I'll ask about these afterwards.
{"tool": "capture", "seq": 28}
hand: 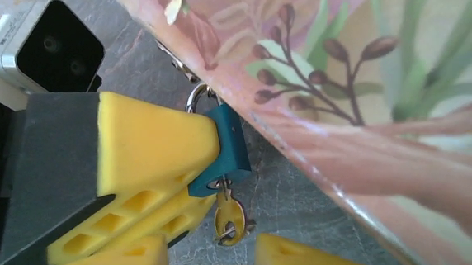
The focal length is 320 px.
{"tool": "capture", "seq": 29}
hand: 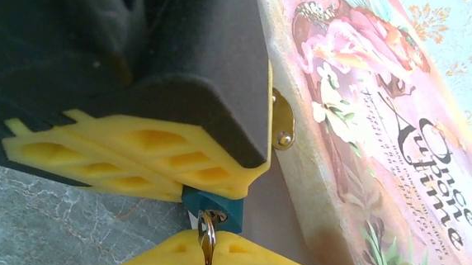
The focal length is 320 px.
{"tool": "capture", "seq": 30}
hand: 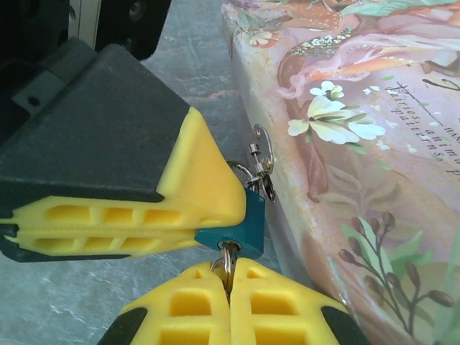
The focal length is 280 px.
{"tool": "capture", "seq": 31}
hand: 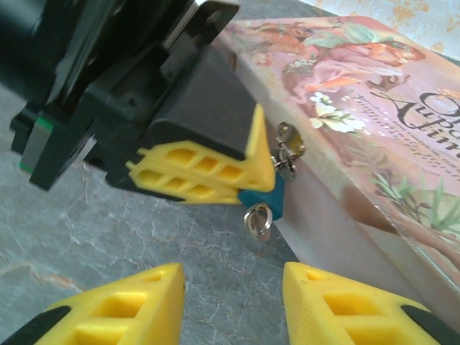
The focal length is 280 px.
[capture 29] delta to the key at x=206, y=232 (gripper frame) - Left by 0.2 cm, up by 0.8 cm and back by 0.1 cm
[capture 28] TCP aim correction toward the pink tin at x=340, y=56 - Right by 2.2 cm and up by 5.9 cm
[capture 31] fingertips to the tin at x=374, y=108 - Right by 8.6 cm, up by 3.2 cm and forward by 10.1 cm
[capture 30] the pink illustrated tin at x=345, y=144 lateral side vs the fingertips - Right
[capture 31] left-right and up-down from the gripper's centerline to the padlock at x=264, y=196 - Right by 1.5 cm and up by 0.2 cm
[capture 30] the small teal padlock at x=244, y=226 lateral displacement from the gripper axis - Right by 0.4 cm
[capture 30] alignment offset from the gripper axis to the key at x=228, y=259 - Left by 0.2 cm and up by 0.7 cm
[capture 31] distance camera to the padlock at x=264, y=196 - 13.5 cm
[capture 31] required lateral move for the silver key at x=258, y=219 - Right
